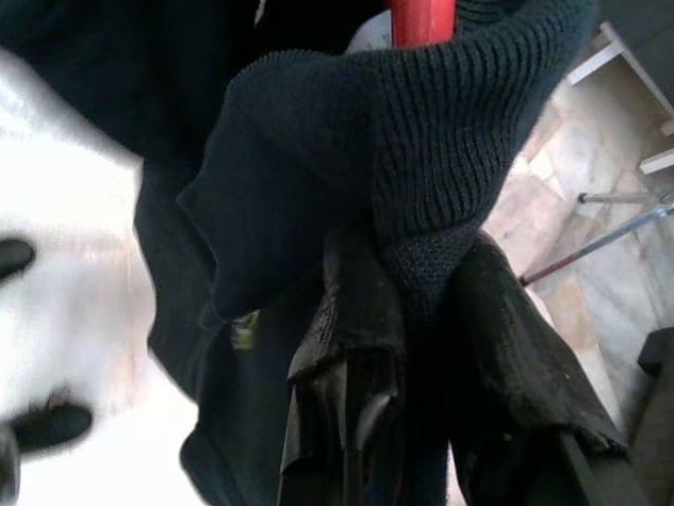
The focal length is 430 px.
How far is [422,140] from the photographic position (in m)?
0.060

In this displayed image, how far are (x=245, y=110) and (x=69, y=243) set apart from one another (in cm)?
74.5

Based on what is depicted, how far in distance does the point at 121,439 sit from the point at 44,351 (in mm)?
184

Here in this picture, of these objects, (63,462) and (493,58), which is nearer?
(493,58)

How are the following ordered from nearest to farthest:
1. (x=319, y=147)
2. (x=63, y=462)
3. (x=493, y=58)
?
(x=493, y=58) → (x=319, y=147) → (x=63, y=462)

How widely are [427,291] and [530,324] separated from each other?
0.050 feet

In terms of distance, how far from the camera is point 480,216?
0.065 meters

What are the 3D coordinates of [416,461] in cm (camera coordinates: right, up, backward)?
(1.3, -3.4, -7.1)

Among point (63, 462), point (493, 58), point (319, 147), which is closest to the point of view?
point (493, 58)

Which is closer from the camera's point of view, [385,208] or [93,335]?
[385,208]

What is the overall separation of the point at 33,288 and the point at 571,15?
806 millimetres

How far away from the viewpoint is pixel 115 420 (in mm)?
689

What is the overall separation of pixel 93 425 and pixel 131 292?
0.213m

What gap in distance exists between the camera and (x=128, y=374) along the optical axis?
70.8 centimetres

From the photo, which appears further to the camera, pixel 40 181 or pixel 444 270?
pixel 40 181

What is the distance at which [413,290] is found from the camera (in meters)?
0.067

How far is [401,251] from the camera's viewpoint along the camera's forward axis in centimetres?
6.6

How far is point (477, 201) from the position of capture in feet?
0.208

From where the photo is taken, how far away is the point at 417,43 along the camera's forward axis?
62 mm

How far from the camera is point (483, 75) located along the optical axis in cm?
5.5

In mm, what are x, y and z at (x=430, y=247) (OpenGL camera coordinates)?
(14, 1, -65)

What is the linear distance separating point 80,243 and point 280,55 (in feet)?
2.490

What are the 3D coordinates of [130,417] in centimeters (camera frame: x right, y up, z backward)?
(-33.7, -26.7, -70.0)
